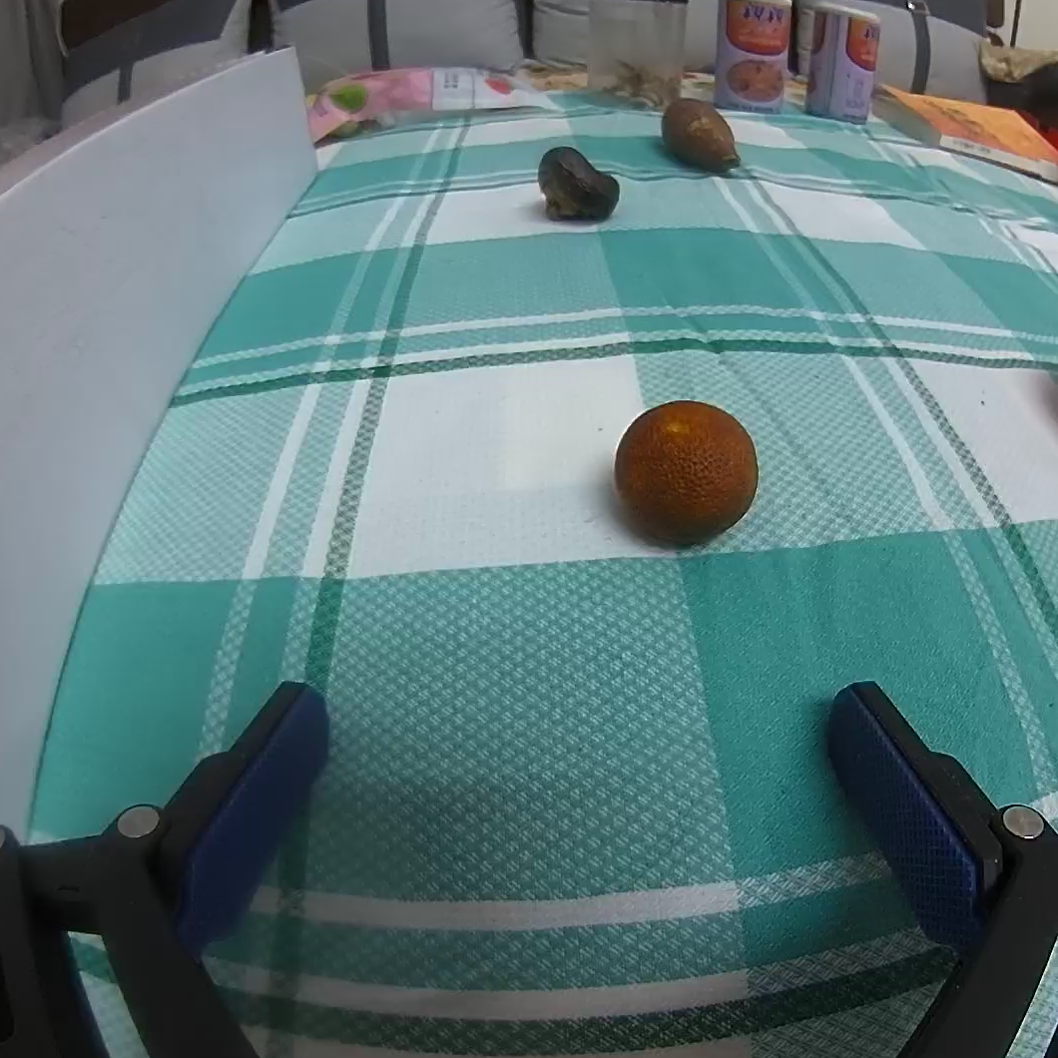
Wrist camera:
Input: To separate the brown oval fruit at [687, 463] from the orange book by inserting the gripper between them, on which side of the brown oval fruit at [687, 463] does it enter in the image, right or left?
Output: right
Input: If the dark wrinkled fruit at [576, 188] were knocked directly away from the orange book, would it slide toward the right or left edge of the picture?
Output: left
